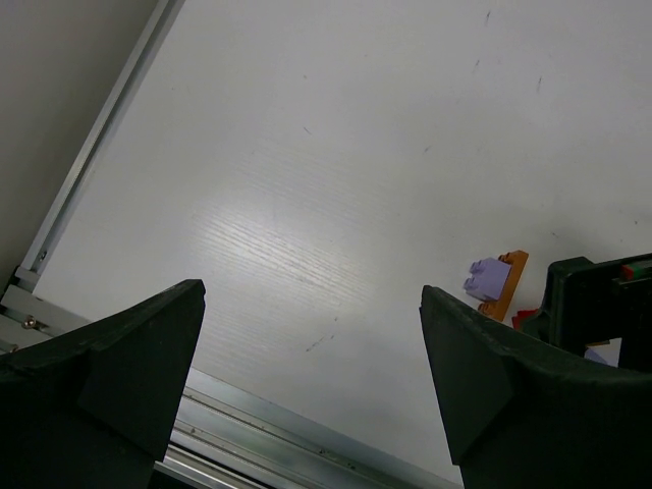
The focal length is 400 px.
### Which has the larger distance to the camera, pixel (139, 16) or pixel (297, 314)? Format: JSON
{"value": "pixel (139, 16)"}

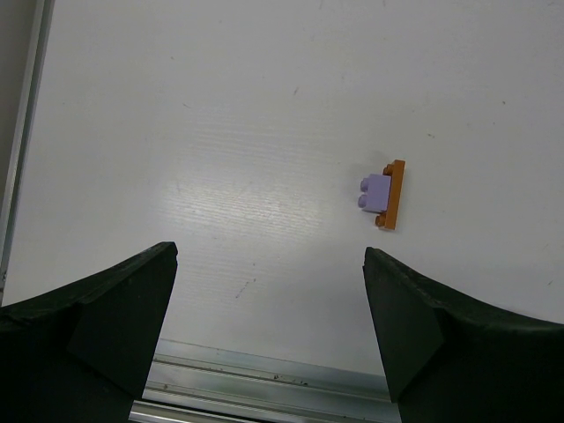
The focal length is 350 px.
### Which has the larger distance to the camera, pixel (102, 381) or pixel (85, 89)? Format: JSON
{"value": "pixel (85, 89)"}

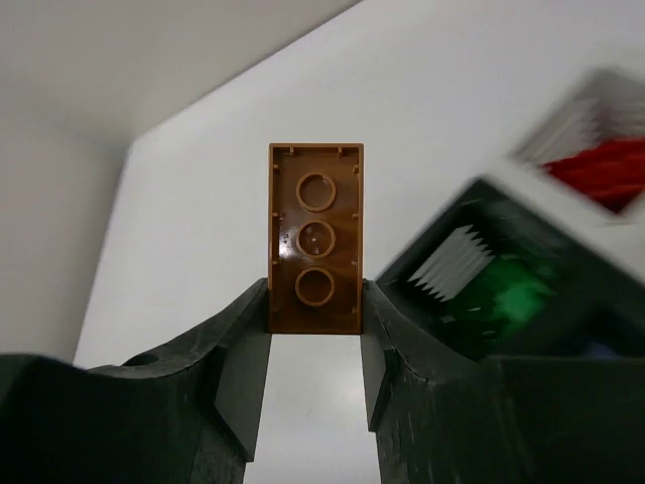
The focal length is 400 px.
### Which has the larger distance to the camera, pixel (474, 109) or pixel (254, 66)? Format: JSON
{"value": "pixel (254, 66)"}

